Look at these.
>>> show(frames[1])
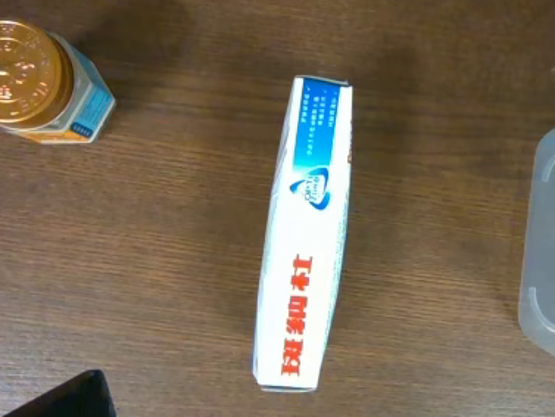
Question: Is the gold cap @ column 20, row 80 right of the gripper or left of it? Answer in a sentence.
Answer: In this image, the gold cap @ column 20, row 80 sits on the gripper's left.

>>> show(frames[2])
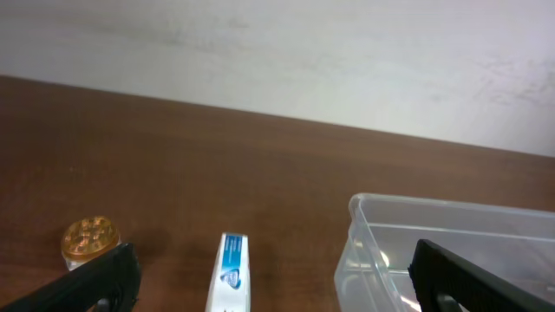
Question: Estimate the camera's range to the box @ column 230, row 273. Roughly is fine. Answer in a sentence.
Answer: The box @ column 230, row 273 is at a depth of 220 millimetres.

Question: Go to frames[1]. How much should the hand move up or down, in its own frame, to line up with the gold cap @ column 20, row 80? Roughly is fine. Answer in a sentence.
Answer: The up/down move of the end effector in its own frame that lines it up with the gold cap @ column 20, row 80 is 44 millimetres up.

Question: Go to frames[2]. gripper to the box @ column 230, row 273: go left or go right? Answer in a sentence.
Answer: With respect to the fingers, the box @ column 230, row 273 is located on the left.

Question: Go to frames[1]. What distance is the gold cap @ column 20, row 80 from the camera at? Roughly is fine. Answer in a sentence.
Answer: The gold cap @ column 20, row 80 sits 173 millimetres from the camera.

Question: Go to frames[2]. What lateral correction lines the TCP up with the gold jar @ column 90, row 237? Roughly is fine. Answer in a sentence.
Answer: Compared with the fingertips, the gold jar @ column 90, row 237 sits off to the side by 149 millimetres to the left.

